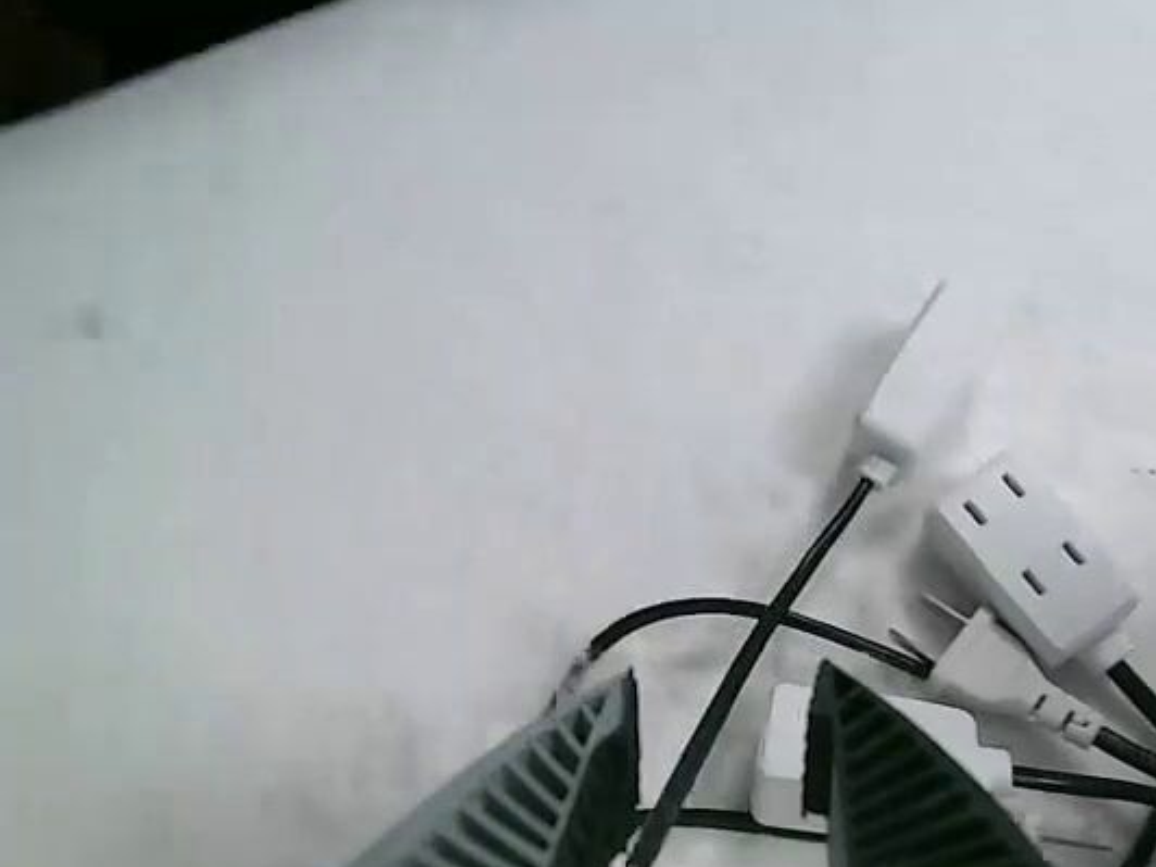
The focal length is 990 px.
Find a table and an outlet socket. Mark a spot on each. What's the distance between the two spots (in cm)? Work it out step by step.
Table: at (329, 320), depth ≈ 26.8 cm
Outlet socket: at (1033, 561), depth ≈ 21.5 cm
Difference in the image plane ≈ 18.2 cm
Depth difference = 26.8 - 21.5 = 5.3 cm
Straight-line distance = √(difference in the image plane² + depth difference²) = √(18.2² + 5.3²) = 19.0 cm
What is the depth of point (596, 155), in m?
0.272
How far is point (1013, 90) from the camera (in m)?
0.262
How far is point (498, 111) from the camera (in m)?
0.280
